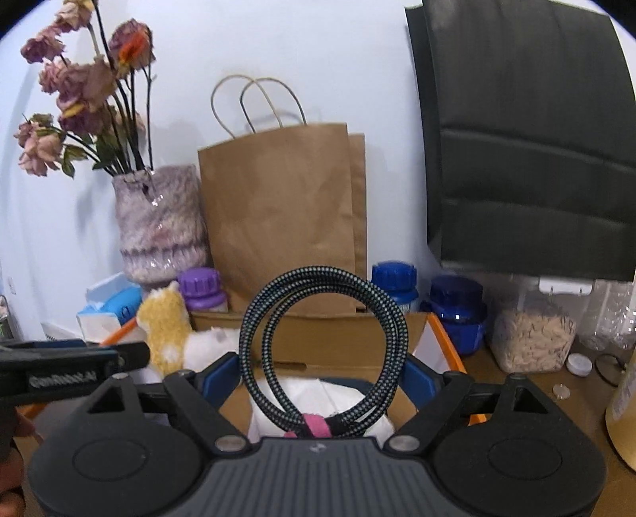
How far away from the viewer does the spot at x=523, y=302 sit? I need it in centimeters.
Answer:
24.7
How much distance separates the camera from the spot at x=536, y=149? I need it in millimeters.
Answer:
191
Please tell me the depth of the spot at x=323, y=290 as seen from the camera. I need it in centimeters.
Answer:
15.2
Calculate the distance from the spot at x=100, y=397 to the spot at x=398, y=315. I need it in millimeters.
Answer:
125
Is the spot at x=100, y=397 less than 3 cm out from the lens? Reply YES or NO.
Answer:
NO.
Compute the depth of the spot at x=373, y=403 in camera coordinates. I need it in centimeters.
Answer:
12.0
